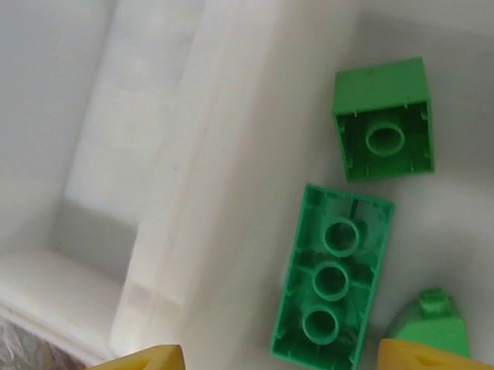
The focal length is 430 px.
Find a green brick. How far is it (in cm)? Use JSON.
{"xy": [431, 320], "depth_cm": 13.4}
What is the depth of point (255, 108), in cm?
10.9
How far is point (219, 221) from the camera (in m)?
0.111
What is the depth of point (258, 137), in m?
0.116
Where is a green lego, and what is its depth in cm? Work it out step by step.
Pixel: (345, 226)
Endpoints: (312, 367), (351, 194)
Size in pixels = √((351 − 312)² + (367 − 194)²) = 177 px
Actual size ≈ 6.1 cm
Distance from the camera = focal length × actual size / size in pixels = 430 × 6.1 / 177 = 14.8 cm
